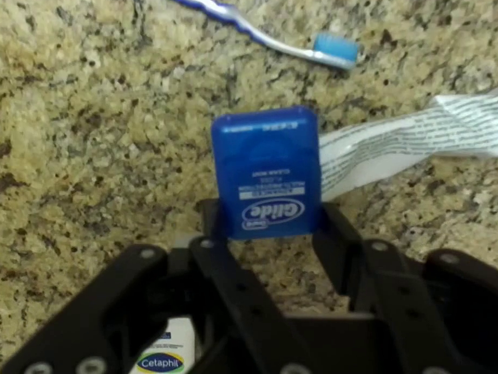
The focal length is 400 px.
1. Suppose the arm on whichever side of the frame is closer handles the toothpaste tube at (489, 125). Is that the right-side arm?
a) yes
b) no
a
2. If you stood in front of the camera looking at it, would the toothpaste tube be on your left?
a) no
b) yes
b
